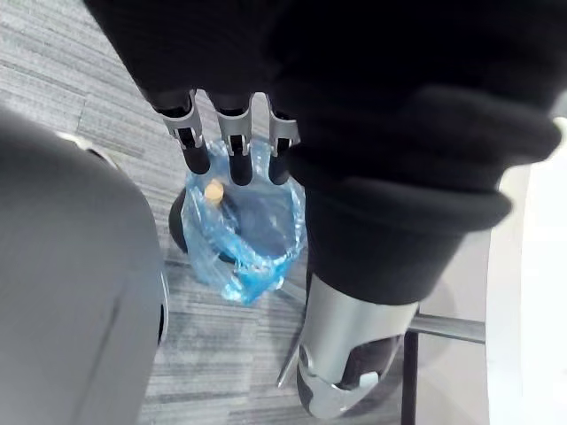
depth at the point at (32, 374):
0.11 m
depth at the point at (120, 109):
0.56 m
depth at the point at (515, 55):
0.04 m
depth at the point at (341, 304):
0.08 m
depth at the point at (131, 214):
0.17 m
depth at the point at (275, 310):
0.72 m
